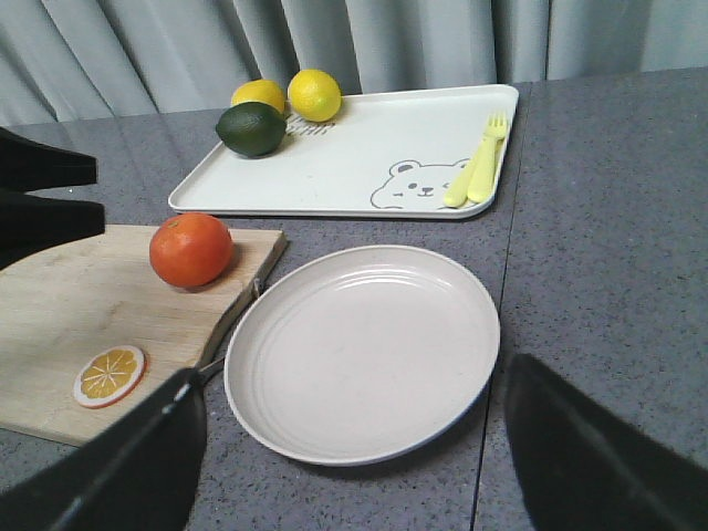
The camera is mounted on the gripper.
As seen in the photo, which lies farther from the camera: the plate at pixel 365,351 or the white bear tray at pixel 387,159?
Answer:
The white bear tray lies farther out.
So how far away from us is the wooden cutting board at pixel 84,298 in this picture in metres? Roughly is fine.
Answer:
About 0.52m from the camera.
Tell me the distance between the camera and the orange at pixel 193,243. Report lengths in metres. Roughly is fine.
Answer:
That's 0.46m.
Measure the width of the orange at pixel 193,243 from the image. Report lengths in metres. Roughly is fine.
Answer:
0.07m or so.
